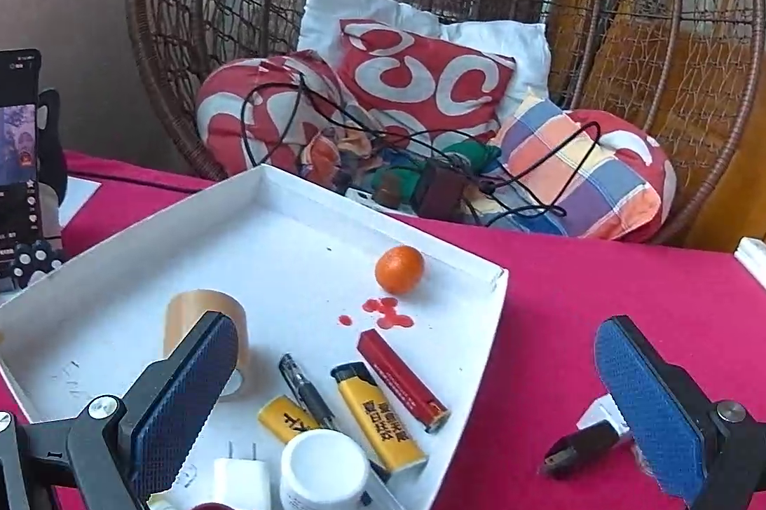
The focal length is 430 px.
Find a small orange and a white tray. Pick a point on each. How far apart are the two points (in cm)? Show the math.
Small orange: at (399, 269), depth ≈ 33.6 cm
White tray: at (492, 283), depth ≈ 35.6 cm
Gap across the image ≈ 7.9 cm
Depth gap = 35.6 − 33.6 = 2.0 cm
Total distance = √(gap across the image² + depth gap²) = √(7.9² + 2.0²) = 8.1 cm
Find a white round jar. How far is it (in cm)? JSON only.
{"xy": [324, 472], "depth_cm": 14.5}
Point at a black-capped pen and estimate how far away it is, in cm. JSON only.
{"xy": [310, 391], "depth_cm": 22.4}
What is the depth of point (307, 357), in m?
0.266
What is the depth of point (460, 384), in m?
0.279
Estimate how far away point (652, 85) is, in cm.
76.3
